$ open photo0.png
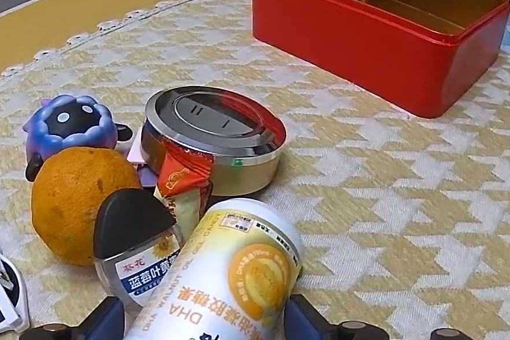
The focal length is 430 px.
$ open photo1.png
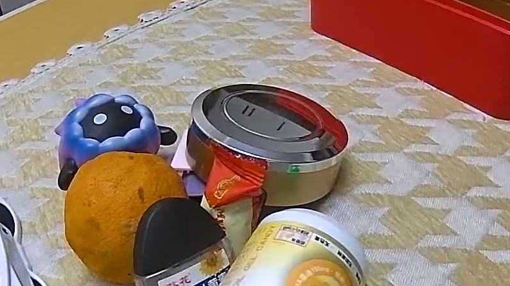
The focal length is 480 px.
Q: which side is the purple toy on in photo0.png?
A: left
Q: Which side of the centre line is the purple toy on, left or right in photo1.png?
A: left
